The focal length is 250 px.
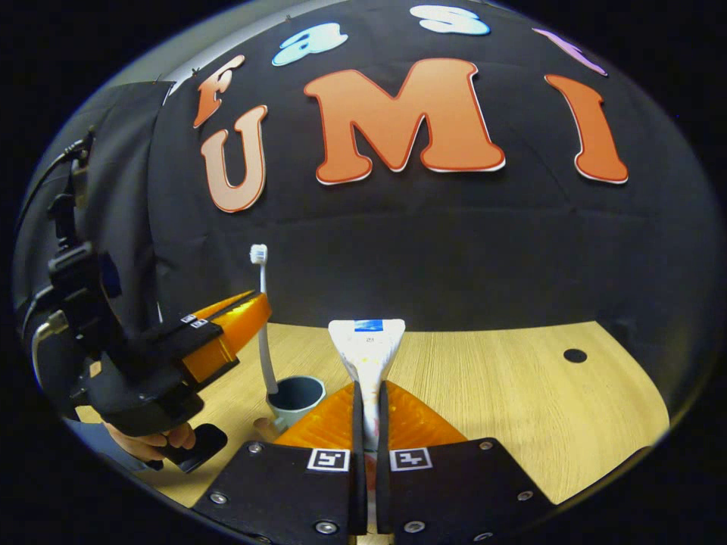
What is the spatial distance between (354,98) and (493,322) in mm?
584

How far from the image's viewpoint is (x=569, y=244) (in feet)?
1.075

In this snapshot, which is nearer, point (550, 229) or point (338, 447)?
point (338, 447)

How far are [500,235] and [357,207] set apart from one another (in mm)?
270

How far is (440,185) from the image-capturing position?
0.375 m

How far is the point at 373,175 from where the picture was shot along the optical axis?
407mm

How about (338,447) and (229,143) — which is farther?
(229,143)

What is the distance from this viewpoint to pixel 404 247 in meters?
0.447

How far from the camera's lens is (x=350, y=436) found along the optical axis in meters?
0.079

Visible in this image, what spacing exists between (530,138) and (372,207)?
0.333 metres

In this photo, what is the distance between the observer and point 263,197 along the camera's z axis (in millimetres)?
508

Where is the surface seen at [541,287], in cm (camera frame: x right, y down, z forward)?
(34.6, 3.0, 38.3)

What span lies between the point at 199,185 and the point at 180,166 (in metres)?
0.140

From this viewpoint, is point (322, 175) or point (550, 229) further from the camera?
point (322, 175)

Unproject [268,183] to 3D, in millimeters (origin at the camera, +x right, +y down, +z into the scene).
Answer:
(-215, -230, 489)

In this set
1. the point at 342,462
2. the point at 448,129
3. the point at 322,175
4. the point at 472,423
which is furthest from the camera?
the point at 322,175

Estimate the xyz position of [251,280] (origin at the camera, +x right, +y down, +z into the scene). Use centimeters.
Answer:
(-31.8, 2.4, 63.6)

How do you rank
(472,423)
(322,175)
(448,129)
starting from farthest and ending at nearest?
(322,175) > (448,129) > (472,423)

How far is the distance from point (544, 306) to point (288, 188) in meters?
0.607

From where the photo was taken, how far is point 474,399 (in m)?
0.295

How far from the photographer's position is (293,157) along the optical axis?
0.444 meters

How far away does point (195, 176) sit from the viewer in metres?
0.571

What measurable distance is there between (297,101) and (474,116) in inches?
14.41
